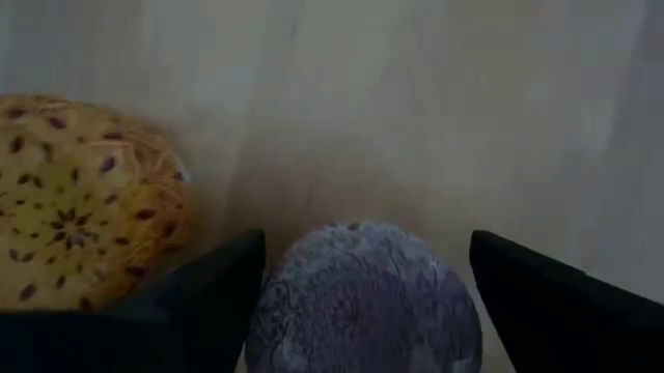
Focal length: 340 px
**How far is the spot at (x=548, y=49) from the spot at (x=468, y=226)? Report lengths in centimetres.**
Around 6.9cm.

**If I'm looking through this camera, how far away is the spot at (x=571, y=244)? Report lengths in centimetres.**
It's roughly 12.2cm from the lens.

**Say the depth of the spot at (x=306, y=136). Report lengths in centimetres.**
Maybe 11.9cm.

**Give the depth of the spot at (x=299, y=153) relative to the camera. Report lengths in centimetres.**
Depth: 11.9cm.

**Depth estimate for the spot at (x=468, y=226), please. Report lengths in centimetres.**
Close to 12.1cm.

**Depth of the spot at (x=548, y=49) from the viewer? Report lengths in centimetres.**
The camera is 11.8cm from the spot at (x=548, y=49).

